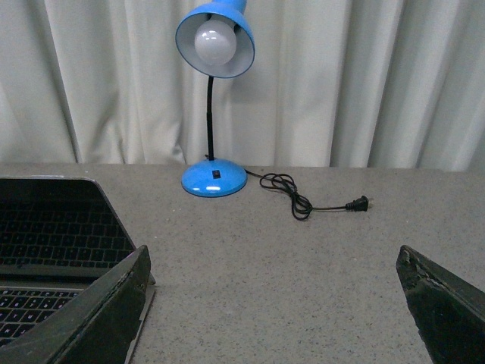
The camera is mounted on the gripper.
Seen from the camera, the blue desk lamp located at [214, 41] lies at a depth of 0.399 m.
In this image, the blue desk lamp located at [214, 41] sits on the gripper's left.
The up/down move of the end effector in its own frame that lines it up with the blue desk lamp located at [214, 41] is 0.036 m up.
